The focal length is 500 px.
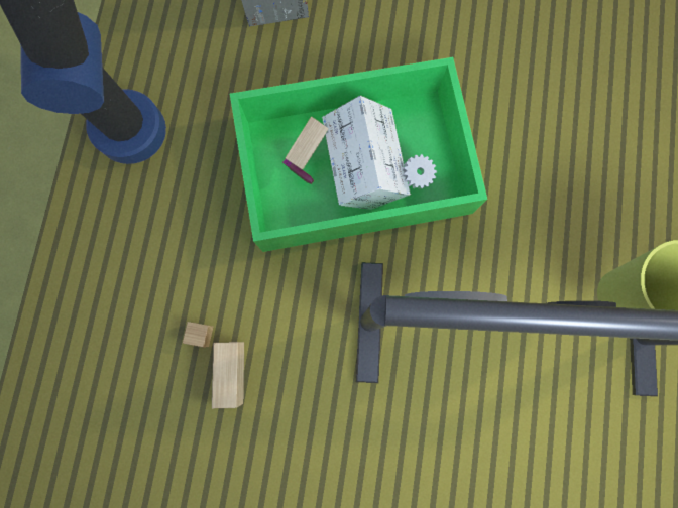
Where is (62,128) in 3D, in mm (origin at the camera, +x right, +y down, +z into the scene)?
(-809, -367, 1505)

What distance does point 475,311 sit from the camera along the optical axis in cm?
42.6

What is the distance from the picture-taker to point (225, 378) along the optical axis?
2.068ft

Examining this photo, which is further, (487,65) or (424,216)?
(487,65)

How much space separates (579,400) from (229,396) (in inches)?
18.06

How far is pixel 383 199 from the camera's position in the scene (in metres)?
0.67

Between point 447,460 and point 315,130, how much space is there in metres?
0.46

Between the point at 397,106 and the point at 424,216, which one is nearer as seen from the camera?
the point at 424,216

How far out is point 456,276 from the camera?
2.281ft

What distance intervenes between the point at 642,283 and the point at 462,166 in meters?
0.28

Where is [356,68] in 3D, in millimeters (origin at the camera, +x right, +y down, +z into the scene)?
(27, -277, 750)

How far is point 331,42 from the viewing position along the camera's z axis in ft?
2.48

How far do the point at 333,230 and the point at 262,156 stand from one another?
0.543 feet

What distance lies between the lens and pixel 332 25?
2.500 feet

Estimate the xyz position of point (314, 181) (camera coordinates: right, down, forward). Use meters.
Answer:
(-0.035, -0.102, 0.717)

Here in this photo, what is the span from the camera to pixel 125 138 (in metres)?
0.69

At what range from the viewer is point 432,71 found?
2.226 feet

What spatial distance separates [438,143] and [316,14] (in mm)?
273

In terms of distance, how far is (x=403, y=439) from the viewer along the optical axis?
2.161ft

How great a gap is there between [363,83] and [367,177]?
0.474 ft

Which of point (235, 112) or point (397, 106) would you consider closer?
point (235, 112)
